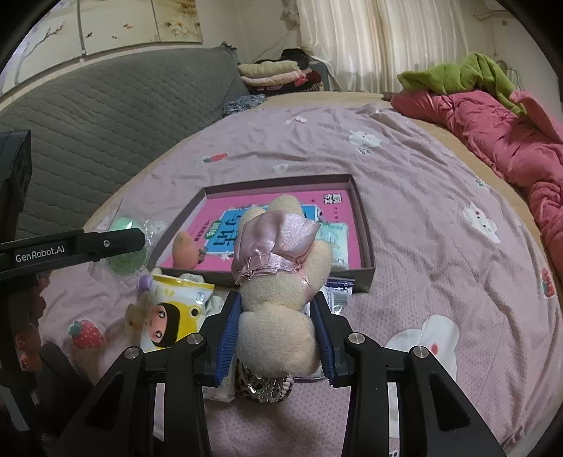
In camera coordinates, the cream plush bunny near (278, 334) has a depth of 8.9cm.
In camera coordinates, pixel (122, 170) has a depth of 61.6cm.
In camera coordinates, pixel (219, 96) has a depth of 115.9cm.
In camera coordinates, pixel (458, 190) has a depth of 31.7cm.
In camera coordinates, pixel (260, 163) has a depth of 50.1cm.
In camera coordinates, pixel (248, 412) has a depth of 14.9cm.
